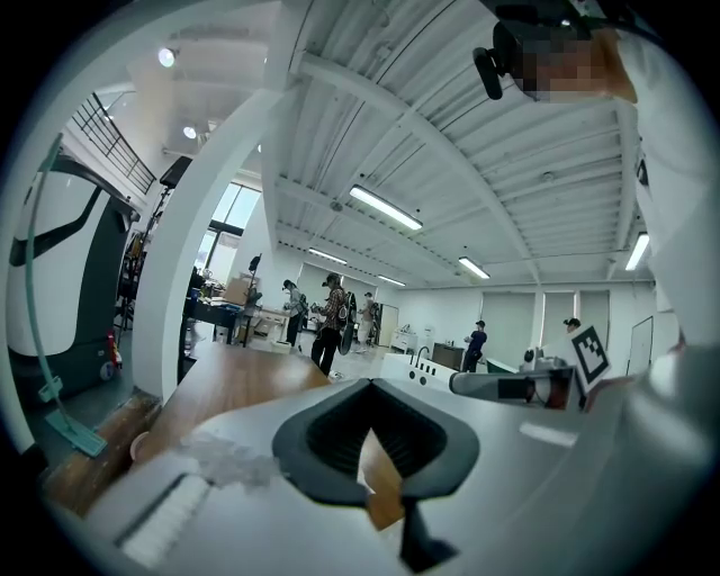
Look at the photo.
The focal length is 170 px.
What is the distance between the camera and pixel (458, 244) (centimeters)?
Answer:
307.2 centimeters
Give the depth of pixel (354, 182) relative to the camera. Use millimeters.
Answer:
2189 millimeters
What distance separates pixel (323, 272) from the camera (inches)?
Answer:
220.7 inches
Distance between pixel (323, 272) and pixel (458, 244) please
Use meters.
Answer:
4.128 meters
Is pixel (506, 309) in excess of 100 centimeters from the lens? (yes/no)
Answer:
Yes
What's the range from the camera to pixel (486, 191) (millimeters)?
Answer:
1542 millimeters
